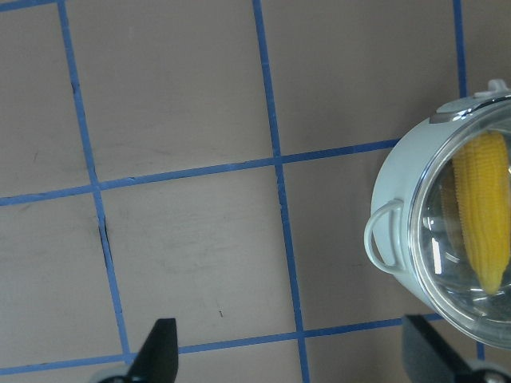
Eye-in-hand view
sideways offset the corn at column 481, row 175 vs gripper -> 21.7 cm to the right
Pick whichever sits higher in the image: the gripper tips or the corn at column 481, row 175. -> the corn at column 481, row 175
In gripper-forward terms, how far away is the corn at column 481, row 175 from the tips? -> 22.2 cm
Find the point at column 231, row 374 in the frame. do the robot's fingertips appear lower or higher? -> higher
